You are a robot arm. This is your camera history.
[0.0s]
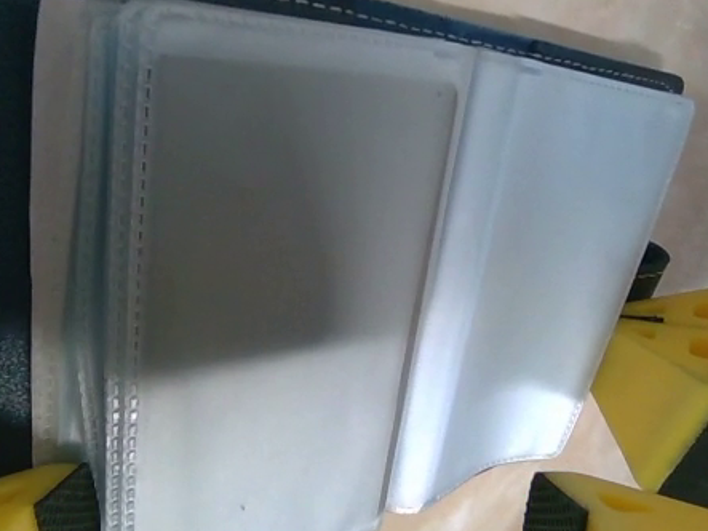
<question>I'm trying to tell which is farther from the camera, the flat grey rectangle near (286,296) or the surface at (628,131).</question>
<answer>the surface at (628,131)</answer>
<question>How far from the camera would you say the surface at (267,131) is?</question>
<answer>8.2 centimeters</answer>
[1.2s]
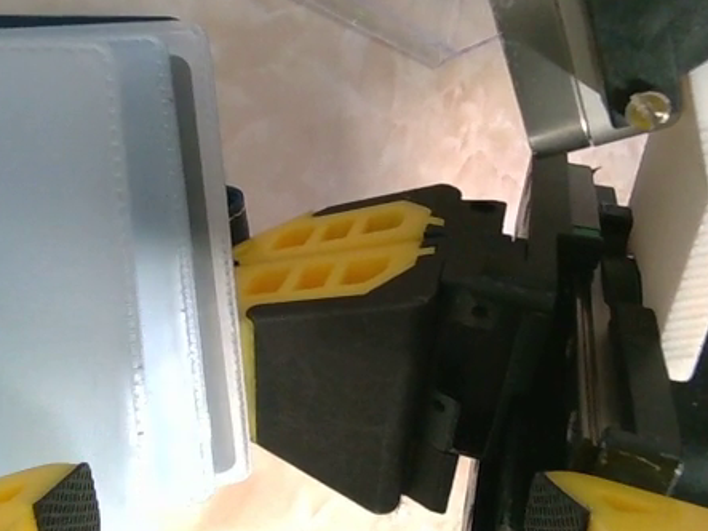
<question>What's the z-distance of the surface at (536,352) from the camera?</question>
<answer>11.5 centimeters</answer>
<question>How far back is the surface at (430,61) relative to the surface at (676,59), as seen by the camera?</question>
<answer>15.3 centimeters</answer>
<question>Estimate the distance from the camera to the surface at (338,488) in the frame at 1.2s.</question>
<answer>14.1 centimeters</answer>
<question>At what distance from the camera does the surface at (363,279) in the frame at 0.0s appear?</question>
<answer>10.1 centimeters</answer>
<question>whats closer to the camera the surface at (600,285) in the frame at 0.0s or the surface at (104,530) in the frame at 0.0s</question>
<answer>the surface at (104,530) in the frame at 0.0s</answer>
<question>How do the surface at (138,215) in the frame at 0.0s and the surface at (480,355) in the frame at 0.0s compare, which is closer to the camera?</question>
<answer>the surface at (138,215) in the frame at 0.0s</answer>
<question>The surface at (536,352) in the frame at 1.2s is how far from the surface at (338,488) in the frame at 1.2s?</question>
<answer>5.6 centimeters</answer>
